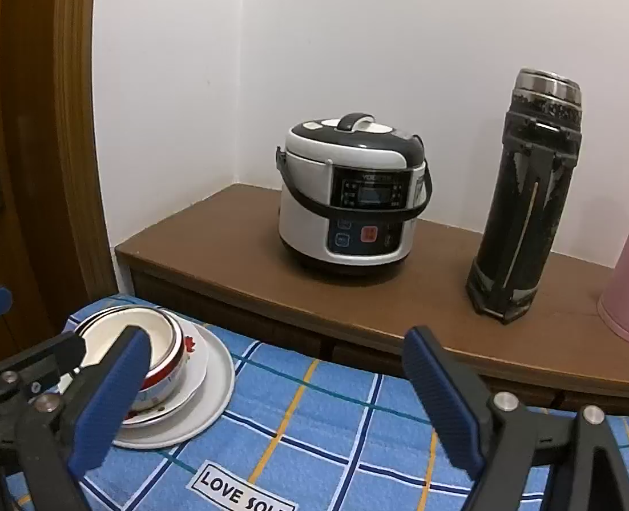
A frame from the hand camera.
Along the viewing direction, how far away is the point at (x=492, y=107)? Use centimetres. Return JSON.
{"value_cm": 59.3}
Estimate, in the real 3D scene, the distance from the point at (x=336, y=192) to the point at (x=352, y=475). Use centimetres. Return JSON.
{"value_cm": 32.3}
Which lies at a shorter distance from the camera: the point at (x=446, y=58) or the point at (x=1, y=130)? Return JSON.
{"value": "point at (x=1, y=130)"}
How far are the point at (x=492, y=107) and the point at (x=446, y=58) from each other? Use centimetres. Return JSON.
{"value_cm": 13.4}
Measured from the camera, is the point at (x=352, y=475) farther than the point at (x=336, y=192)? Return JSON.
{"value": false}
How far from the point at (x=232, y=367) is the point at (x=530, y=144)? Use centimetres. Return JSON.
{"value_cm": 43.8}
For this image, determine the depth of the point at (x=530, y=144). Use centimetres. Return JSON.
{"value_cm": 34.2}
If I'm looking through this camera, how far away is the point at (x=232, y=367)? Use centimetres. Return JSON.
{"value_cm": 38.3}
